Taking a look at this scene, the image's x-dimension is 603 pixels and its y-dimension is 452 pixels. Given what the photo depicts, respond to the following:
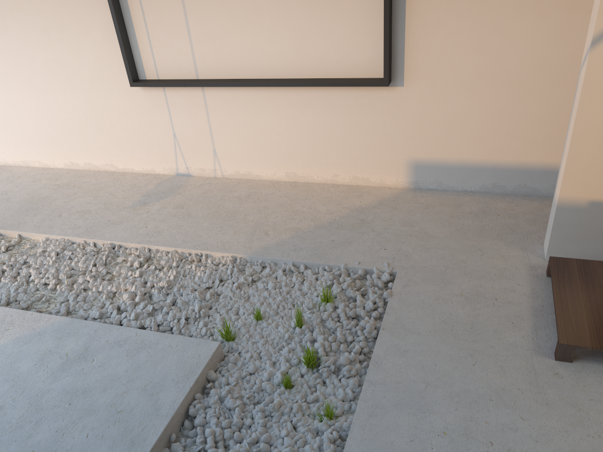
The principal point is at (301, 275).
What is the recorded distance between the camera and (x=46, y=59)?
4.14 meters

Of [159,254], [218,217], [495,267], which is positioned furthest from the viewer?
[218,217]

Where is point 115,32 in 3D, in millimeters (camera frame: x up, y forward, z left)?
(1786, 3828, 1372)

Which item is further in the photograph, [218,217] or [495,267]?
[218,217]

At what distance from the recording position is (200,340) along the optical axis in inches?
98.6

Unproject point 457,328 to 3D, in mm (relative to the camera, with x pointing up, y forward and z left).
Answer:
(-256, 2508, -754)

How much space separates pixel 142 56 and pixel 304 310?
243 cm

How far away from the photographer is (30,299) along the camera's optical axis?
3075 mm

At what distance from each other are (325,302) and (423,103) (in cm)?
160

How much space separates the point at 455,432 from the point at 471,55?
232 cm

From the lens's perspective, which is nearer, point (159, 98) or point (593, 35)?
point (593, 35)

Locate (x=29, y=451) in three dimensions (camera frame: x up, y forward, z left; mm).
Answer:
(-693, 2040, 1066)

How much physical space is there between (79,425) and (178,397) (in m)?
0.41

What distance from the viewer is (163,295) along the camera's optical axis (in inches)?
117

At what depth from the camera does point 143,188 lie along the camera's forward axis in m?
4.22

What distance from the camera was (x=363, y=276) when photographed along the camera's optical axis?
3.02 metres

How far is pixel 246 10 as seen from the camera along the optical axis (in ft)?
11.2

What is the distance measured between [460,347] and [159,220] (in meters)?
2.30

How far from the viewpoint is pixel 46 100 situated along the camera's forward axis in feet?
14.3

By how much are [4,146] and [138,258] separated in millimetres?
2451

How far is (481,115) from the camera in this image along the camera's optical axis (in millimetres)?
3359

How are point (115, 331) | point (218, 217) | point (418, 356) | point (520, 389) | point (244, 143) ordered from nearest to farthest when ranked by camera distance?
point (520, 389) → point (418, 356) → point (115, 331) → point (218, 217) → point (244, 143)

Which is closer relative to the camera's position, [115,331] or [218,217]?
[115,331]
